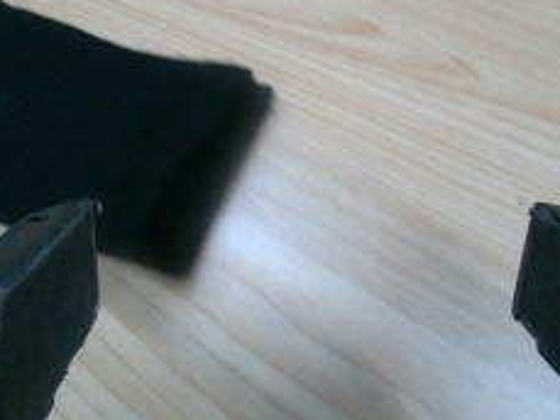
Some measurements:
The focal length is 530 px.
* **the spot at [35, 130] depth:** 15.9 centimeters
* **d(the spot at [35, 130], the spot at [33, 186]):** 2.0 centimeters
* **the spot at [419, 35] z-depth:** 19.9 centimeters
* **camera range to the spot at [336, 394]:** 13.3 centimeters
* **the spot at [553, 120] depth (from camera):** 17.9 centimeters
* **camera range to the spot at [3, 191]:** 15.1 centimeters
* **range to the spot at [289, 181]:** 16.5 centimeters
